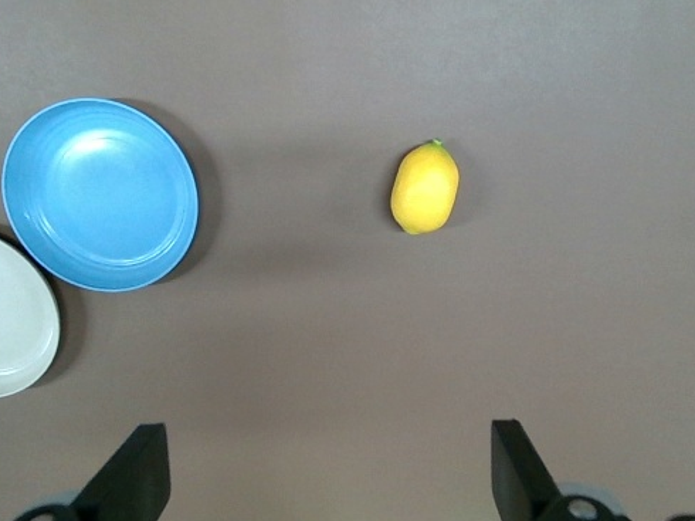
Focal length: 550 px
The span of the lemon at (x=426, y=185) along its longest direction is nine centimetres.
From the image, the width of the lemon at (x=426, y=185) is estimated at six centimetres.
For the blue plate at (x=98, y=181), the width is twenty centimetres.
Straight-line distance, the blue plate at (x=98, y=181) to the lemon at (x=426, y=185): thirty-four centimetres.
